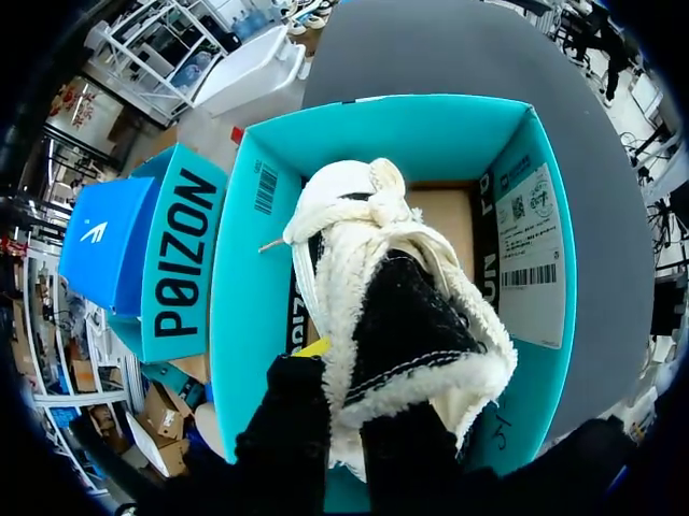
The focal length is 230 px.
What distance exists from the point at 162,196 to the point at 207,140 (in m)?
1.812

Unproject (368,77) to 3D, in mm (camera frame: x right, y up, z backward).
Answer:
(38, 301, -305)

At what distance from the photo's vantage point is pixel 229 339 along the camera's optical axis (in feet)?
0.449

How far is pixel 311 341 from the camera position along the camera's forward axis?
0.801 ft

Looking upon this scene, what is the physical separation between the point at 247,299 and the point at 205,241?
324 millimetres

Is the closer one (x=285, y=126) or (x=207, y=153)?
(x=285, y=126)

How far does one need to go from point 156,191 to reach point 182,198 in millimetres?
60

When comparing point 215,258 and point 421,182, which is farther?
point 421,182

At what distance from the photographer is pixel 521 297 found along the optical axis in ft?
0.436

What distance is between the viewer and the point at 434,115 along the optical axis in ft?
0.422

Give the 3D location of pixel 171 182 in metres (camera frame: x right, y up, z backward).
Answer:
(-0.306, 0.124, -0.297)

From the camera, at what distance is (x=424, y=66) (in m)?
0.281

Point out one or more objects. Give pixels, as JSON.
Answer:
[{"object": "shoe", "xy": [401, 323]}]

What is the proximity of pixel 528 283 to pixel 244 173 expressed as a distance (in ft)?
0.737

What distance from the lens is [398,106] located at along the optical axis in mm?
126

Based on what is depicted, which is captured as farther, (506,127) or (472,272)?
(472,272)

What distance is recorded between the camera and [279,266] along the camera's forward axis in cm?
19.2

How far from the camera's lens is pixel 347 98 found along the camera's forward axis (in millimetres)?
307
